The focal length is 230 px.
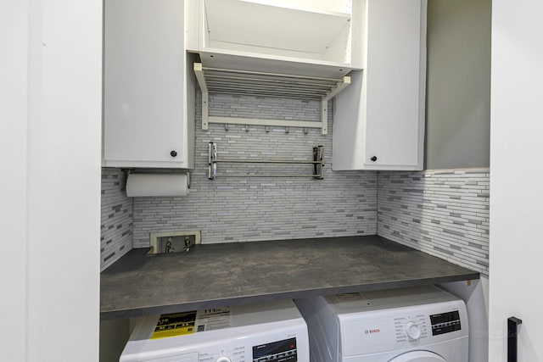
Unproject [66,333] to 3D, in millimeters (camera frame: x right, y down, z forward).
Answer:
(-406, 302, 448)

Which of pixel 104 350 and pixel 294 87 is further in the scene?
pixel 294 87

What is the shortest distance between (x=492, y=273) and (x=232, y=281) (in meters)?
0.95

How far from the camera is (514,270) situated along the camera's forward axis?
0.68m

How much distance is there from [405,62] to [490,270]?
1187 mm

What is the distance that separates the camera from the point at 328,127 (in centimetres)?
174

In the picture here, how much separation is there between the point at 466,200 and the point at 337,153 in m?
0.78

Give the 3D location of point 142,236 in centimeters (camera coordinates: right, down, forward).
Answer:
(-84, 37, 148)

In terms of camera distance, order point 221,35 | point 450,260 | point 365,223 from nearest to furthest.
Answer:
point 450,260 → point 221,35 → point 365,223

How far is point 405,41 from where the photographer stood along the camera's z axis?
136cm

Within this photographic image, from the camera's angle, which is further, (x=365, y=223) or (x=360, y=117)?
(x=365, y=223)

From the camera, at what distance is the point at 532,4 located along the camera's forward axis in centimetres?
65

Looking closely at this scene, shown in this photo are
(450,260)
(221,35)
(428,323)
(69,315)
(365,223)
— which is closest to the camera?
(69,315)

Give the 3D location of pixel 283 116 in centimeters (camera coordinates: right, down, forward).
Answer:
(9, -48, 167)

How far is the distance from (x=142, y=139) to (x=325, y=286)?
42.5 inches

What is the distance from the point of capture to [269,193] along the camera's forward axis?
1666mm

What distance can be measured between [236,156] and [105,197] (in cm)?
79

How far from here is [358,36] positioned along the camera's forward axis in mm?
1325

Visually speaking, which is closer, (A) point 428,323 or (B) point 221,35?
(A) point 428,323

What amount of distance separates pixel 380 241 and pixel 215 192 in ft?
4.09

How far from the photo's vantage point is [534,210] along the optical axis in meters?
0.64

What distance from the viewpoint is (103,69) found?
1060 mm

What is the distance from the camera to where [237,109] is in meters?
1.59
